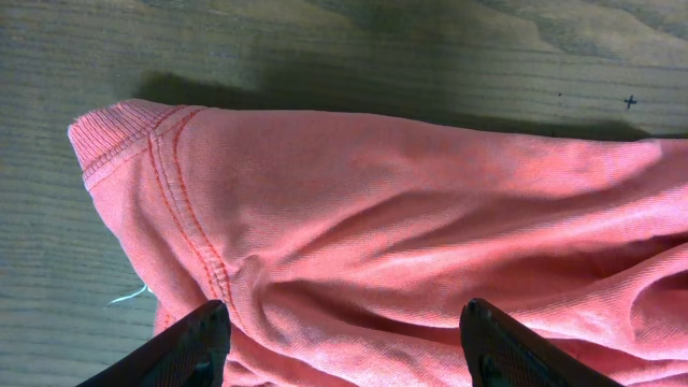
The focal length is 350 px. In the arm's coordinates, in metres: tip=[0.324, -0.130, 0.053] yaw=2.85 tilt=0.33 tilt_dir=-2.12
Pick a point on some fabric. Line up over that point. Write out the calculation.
Fabric: pixel (340, 220)
Going straight down, the gripper lands at: (334, 261)
Offset right in the picture ~ 0.002 m
Offset up in the picture ~ 0.016 m
Picture right, in the arm's axes = (cos(yaw), sin(yaw)) = (cos(2.85), sin(2.85)) = (-0.958, 0.287)
Picture up, in the arm's axes = (-sin(yaw), cos(yaw)) = (-0.287, -0.958)
Move = offset right * picture right + offset up * picture up = 0.002 * (-0.958, 0.287) + 0.016 * (-0.287, -0.958) = (-0.007, -0.015) m
Target = tip + move = (0.324, -0.130) + (-0.007, -0.015) = (0.317, -0.145) m
Length of the move = sqrt((-0.007)**2 + (-0.015)**2) = 0.017 m
Lined up before the move (within 0.02 m)? 0.017 < 0.02, so yes
